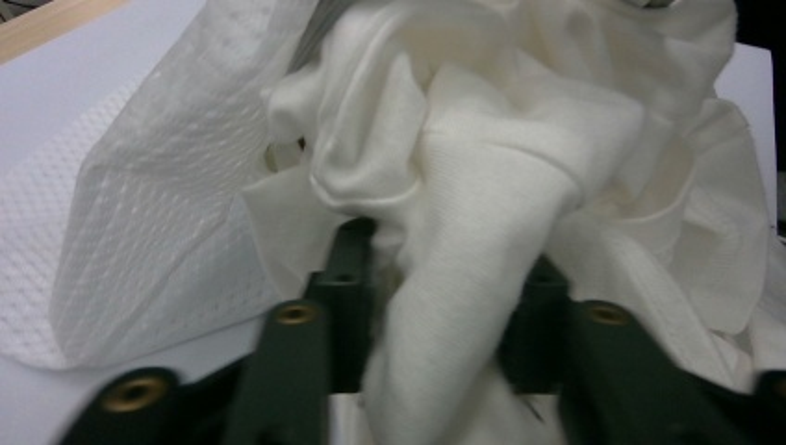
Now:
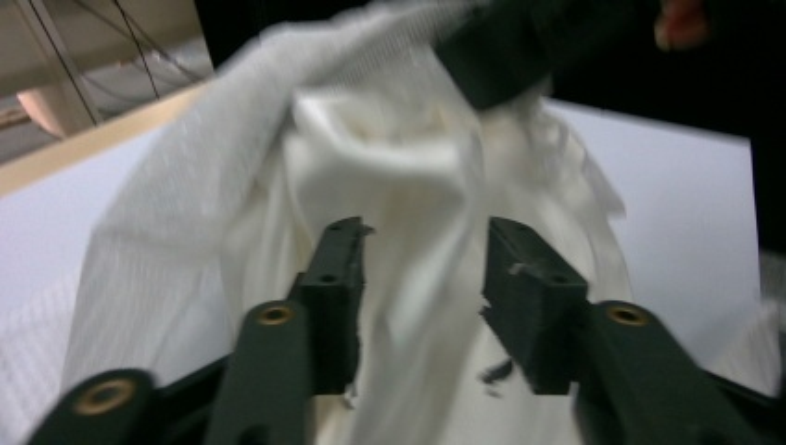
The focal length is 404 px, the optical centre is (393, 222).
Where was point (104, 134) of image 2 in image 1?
[5, 39]
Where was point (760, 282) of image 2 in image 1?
[776, 216]
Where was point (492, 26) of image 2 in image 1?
out of view
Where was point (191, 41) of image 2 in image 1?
out of view
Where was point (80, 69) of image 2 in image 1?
out of view
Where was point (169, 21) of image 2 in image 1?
out of view
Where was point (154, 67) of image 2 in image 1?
out of view
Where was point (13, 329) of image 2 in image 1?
out of view
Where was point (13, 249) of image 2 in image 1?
out of view
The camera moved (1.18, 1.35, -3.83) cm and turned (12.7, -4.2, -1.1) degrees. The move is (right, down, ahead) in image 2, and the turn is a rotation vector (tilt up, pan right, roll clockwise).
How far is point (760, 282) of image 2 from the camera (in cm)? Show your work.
In image 1: (776, 216)
Lens distortion: small
Corrected for the turn = (776, 216) rotated by (-12.7, 4.2, 1.1) degrees = (847, 318)
Shift in x = 847 - 760 = 87 px
Pixels from centre = 847 - 393 = 454 px
Depth = (focal length * move right - pixels from centre * move ahead) / shift = (404 * 1.18 - 454 * (-3.83)) / 87 = (476.72 - (-1738.82)) / 87 = 2215.54 / 87 = 25.5 cm
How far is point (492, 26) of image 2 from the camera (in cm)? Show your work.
In image 1: out of view, so can't triangulate
Depth by eye ≈ 8.9 cm
